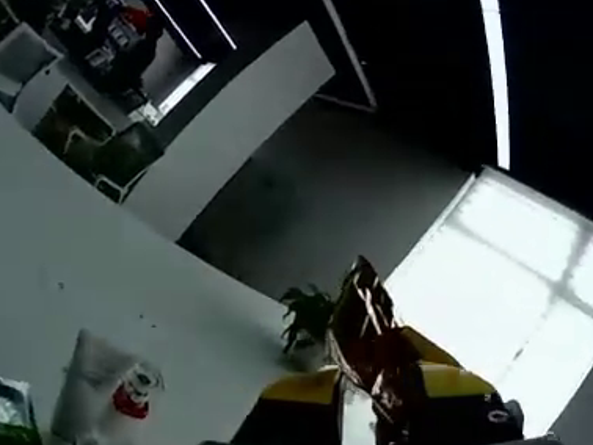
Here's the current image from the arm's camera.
What depth would a depth sensor at the camera report for pixel column 171, row 290? 0.884 metres
What depth would a depth sensor at the camera report for the small potted plant at pixel column 306, row 315? 1.089 metres
What depth would a depth sensor at the camera report for the red cap at pixel column 134, row 408? 0.262 metres
What depth would a depth sensor at the camera report for pixel column 247, row 119? 2.993 metres
What depth would a depth sensor at the camera report for pixel column 223, row 77? 2.861 metres
What depth would a depth sensor at the camera report for pixel column 512, row 80? 1.584 metres
What's the depth of pixel column 156, row 326 in this frame? 0.657 metres
What's the range from the camera to pixel column 286, row 401? 0.089 metres
